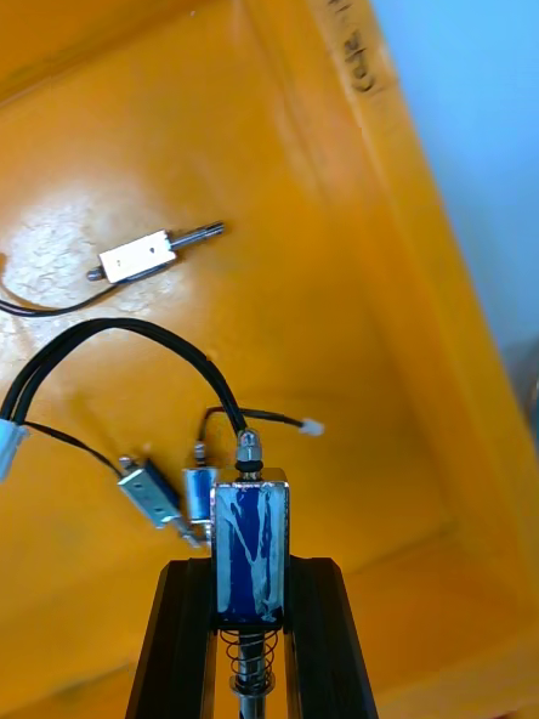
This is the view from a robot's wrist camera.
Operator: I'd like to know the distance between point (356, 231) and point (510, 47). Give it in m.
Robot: 0.103
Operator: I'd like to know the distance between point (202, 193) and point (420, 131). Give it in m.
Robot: 0.100
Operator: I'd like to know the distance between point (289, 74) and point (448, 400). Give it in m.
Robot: 0.142
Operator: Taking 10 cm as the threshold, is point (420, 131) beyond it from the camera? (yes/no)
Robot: yes
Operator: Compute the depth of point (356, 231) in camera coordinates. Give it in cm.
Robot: 20.2
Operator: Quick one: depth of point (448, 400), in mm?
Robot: 180
